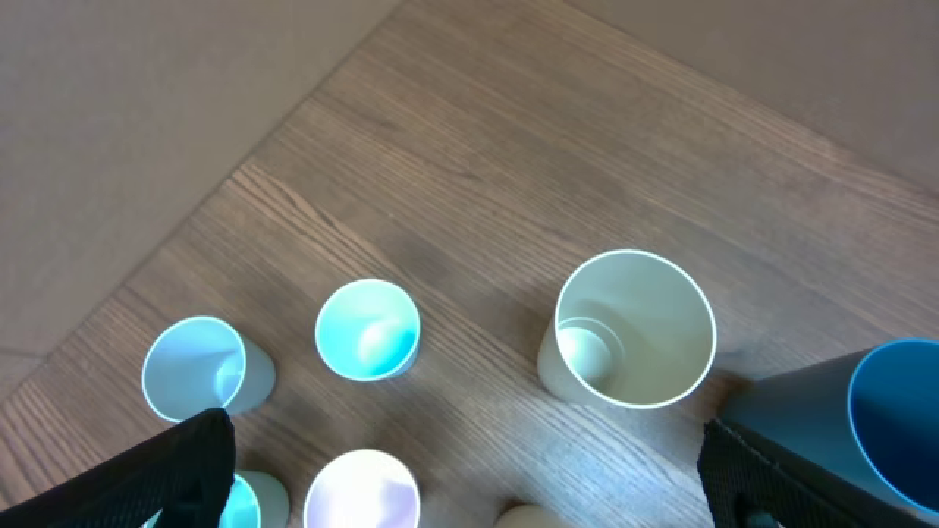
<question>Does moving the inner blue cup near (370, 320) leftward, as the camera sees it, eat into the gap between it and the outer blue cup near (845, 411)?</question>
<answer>No</answer>
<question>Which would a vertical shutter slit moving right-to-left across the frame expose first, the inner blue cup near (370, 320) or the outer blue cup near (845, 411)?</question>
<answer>The outer blue cup</answer>
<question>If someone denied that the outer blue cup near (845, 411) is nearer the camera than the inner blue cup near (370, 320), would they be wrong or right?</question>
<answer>Wrong</answer>
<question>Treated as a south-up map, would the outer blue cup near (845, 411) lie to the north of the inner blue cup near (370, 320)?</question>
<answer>Yes</answer>
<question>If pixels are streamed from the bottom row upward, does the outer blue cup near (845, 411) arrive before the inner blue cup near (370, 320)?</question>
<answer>Yes</answer>
